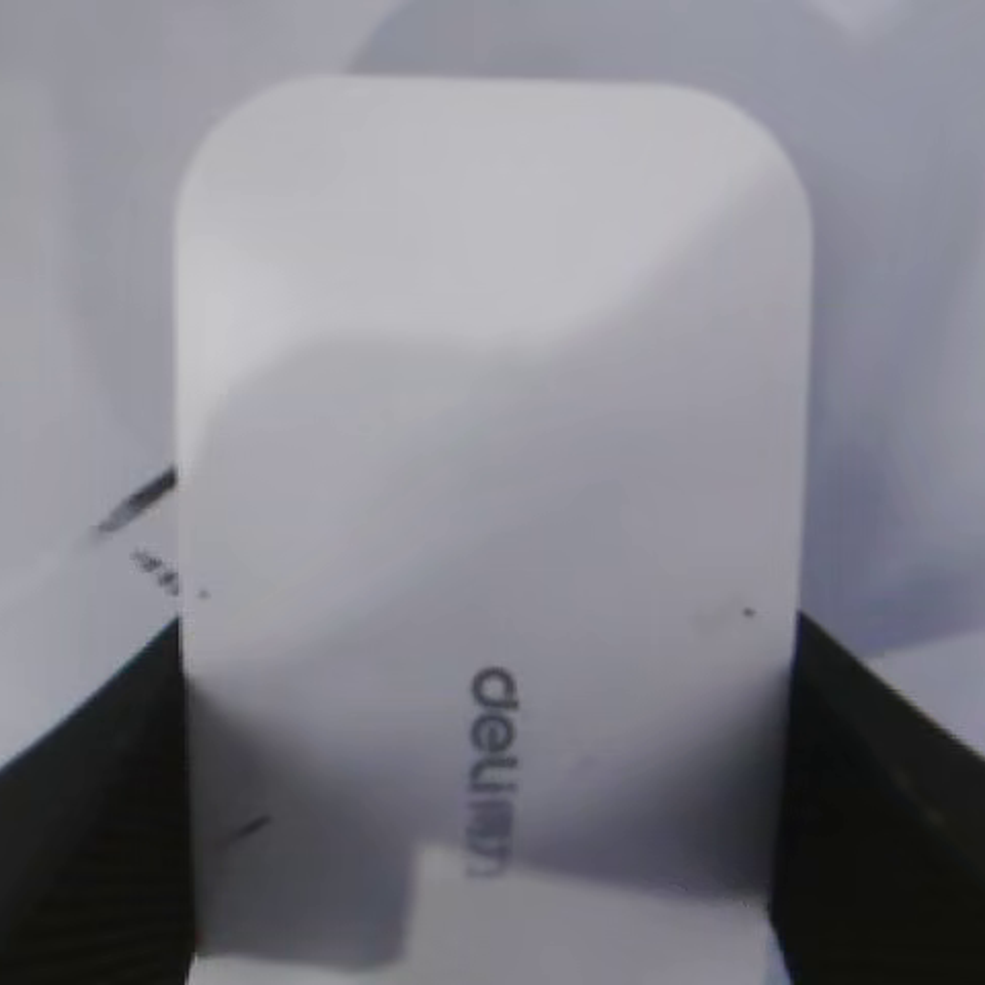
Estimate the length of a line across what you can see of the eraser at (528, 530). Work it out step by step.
True size: about 6.2 cm
Edges: (179, 530), (801, 530)
Size in pixels = 801 - 179 = 622 px
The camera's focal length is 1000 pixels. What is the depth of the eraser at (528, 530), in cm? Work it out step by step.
Depth = focal length * true size / size in pixels = 1000 * 6.2 / 622 = 10.0 cm
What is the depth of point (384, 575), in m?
0.10
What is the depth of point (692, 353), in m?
0.10
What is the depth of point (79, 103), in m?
0.12
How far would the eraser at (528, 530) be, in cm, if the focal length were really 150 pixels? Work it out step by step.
Depth = focal length * true size / size in pixels = 150 * 6.2 / 622 = 1.5 cm
